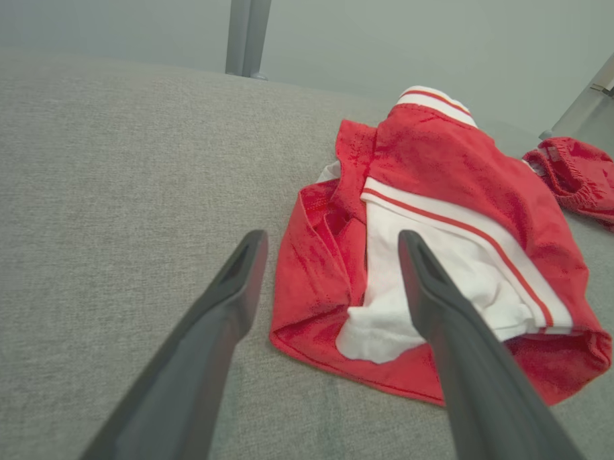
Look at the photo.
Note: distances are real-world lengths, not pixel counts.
**What's the spatial distance between the spot at pixel (x=239, y=395) and the spot at pixel (x=194, y=337)?**
9.1 centimetres

**Given the spot at pixel (x=134, y=438) and the spot at pixel (x=386, y=433), return the one closer to the camera.**
The spot at pixel (x=134, y=438)

**The spot at pixel (x=295, y=125) is how far from the camera?**
30.0 centimetres

**Does the spot at pixel (x=15, y=266) or the spot at pixel (x=194, y=337) sit farther from the camera?**
The spot at pixel (x=15, y=266)

**How much distance lies between the spot at pixel (x=386, y=433) and the spot at pixel (x=134, y=438), point to point?**
13.5 centimetres

**Between the spot at pixel (x=310, y=175) and the spot at pixel (x=239, y=395), which is nearer the lens?**
The spot at pixel (x=239, y=395)

**Measure the straight-line distance from the spot at pixel (x=15, y=266) to the spot at pixel (x=310, y=175).**
18.2 centimetres

